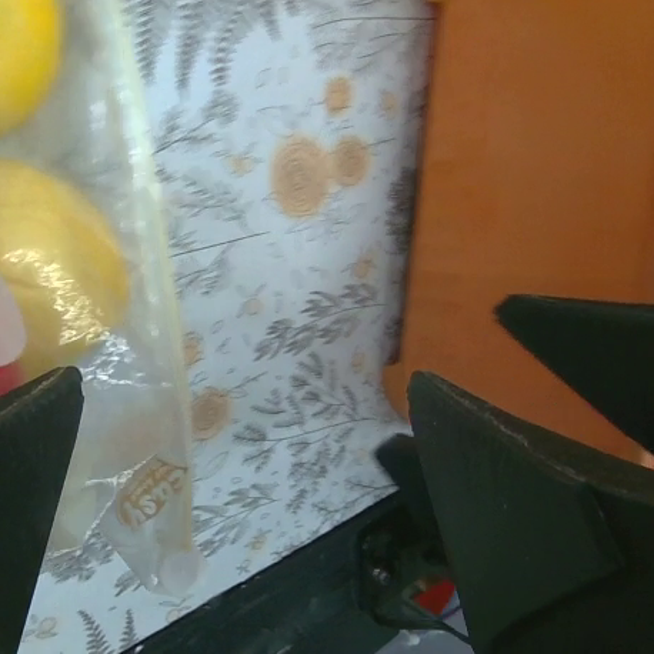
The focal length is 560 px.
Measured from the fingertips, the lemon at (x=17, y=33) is 4.9 in away.
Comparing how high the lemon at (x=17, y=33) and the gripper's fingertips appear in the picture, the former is higher.
